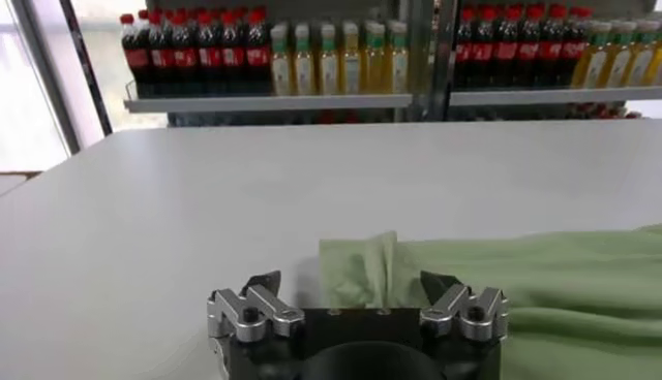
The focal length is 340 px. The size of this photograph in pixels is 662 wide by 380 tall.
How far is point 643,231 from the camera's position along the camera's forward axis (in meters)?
0.295

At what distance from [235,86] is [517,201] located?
926mm

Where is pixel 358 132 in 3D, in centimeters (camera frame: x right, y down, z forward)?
(4.3, -9.8, 53.3)

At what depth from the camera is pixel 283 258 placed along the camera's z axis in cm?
27.5

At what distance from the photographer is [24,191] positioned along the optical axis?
37.1 centimetres

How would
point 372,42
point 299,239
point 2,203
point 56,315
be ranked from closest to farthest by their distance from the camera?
point 56,315 < point 299,239 < point 2,203 < point 372,42

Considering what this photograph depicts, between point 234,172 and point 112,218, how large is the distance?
0.451 feet

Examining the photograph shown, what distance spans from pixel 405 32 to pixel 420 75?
13.9 cm

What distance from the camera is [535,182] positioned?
38.9cm

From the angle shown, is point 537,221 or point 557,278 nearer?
point 557,278

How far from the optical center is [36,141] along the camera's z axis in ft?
5.922

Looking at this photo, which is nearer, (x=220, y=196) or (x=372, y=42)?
(x=220, y=196)

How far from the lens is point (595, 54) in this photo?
1046 mm

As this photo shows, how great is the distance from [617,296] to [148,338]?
29.9 cm

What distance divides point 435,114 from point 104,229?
88.7 cm

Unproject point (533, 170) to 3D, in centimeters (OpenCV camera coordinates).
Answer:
(24.6, -3.0, 41.3)

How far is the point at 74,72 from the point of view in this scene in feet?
5.337

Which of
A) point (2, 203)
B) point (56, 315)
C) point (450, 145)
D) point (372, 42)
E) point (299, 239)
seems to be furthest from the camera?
point (372, 42)

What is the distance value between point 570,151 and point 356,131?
11.84 inches

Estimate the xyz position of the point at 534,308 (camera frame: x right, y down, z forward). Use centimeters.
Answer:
(12.8, 7.1, 21.3)

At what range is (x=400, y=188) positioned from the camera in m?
0.377

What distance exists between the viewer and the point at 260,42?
3.277 ft

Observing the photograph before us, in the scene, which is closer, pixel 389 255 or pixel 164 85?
pixel 389 255
